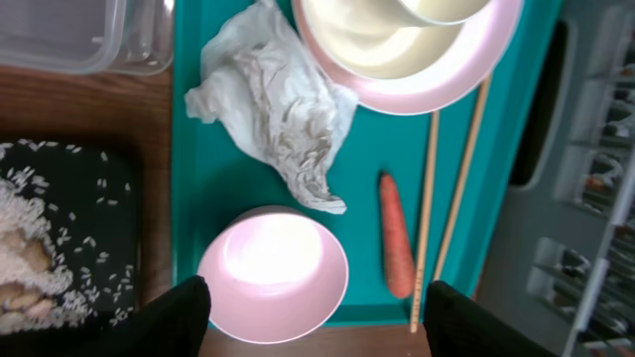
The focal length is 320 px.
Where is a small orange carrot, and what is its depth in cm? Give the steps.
Pixel: (398, 254)
Edge pixels: (383, 236), (406, 234)
Span in pixels = sqrt((406 - 383)^2 + (236 - 234)^2) = 23 px
Actual span: about 2.2 cm
Depth = focal length * actual span / span in pixels = 320 * 2.2 / 23 = 30.6 cm
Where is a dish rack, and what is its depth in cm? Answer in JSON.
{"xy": [559, 286], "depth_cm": 27.8}
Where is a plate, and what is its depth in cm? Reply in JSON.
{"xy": [415, 94], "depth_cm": 27.2}
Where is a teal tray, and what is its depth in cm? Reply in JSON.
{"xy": [223, 183], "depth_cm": 27.0}
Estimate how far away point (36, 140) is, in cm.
23.7
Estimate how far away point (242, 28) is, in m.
0.232
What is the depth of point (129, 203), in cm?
25.9
